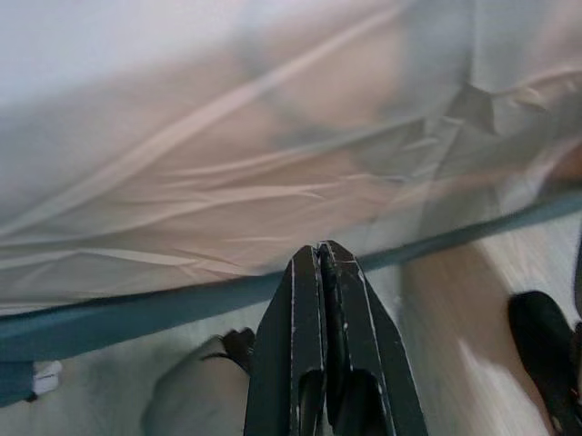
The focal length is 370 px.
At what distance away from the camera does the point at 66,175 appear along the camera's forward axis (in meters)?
0.162

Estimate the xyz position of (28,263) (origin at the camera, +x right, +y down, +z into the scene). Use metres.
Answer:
(-0.160, 0.029, 0.220)

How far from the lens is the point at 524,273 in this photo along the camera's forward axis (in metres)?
0.568

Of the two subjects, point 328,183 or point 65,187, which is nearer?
point 65,187

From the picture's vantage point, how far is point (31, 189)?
0.538 feet

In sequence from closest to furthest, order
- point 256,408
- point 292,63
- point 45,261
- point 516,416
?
point 256,408, point 292,63, point 45,261, point 516,416

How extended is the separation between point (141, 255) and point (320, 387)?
21.1cm

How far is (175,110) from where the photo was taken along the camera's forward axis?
15.0cm

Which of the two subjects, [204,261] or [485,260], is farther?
[485,260]

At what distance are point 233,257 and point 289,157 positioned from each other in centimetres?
12.7

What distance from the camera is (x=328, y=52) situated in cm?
14.9

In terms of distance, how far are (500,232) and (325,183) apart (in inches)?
18.11

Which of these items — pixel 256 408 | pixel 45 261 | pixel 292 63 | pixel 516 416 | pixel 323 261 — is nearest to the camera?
pixel 256 408

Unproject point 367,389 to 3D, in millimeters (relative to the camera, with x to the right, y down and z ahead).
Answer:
(13, 31, 66)

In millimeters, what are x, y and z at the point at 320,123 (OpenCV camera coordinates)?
(12, -45, 179)

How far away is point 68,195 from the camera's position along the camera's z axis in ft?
0.568

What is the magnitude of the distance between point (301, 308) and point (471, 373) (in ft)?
1.801

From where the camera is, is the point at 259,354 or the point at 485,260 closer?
the point at 259,354

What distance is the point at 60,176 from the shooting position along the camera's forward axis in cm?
16.2

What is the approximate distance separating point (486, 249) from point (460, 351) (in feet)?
0.539

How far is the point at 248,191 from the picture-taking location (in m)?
0.214

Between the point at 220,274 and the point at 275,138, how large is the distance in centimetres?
17.4

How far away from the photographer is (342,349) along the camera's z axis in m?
0.071
